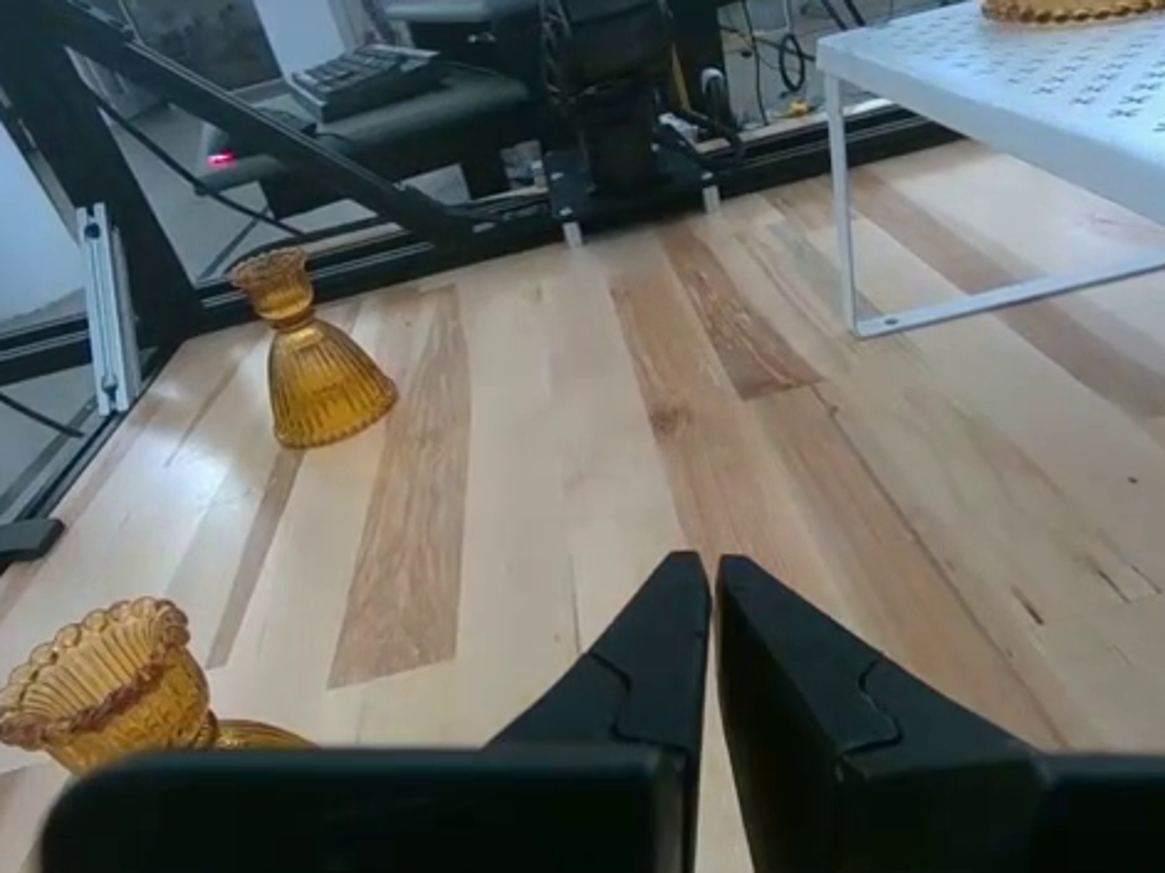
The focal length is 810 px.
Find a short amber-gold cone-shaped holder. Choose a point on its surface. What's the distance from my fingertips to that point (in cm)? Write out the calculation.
Where the fingertips would meet: at (713, 588), depth ≈ 10.9 cm
Short amber-gold cone-shaped holder: at (332, 394), depth ≈ 41.8 cm
Forward = object depth - fingertip depth = 41.8 - 10.9 = 30.9 cm
Right of the fingertips ≈ -16.8 cm
Down from the fingertips ≈ -4.8 cm
Straight-line distance = √(forward² + right² + down²) = √(30.9² + (-16.8)² + (-4.8)²) = 35.5 cm
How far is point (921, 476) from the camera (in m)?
0.302
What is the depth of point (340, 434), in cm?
42.0
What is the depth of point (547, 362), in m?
0.444
